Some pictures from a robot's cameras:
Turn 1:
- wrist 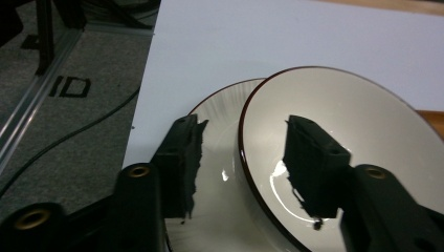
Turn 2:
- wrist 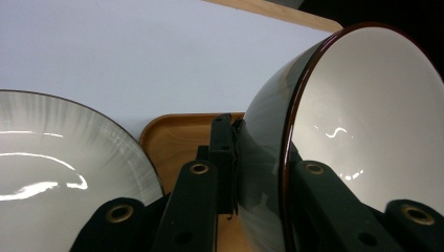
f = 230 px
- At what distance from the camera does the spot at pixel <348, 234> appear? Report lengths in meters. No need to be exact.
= 0.05
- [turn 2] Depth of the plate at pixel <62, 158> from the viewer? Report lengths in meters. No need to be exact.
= 0.16
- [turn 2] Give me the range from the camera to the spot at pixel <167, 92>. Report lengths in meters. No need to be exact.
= 0.24
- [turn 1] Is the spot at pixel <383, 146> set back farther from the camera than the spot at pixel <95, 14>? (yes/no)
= No.
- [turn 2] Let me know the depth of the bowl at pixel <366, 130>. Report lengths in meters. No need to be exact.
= 0.17
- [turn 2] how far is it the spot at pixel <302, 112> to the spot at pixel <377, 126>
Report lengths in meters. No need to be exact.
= 0.06
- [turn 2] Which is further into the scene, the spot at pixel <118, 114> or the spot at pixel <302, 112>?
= spot at pixel <118, 114>
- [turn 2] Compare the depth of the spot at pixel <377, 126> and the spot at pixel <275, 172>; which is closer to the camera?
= spot at pixel <275, 172>
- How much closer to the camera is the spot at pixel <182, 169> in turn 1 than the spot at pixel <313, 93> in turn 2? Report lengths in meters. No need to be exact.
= 0.09
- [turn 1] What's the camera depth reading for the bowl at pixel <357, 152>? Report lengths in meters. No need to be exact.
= 0.16
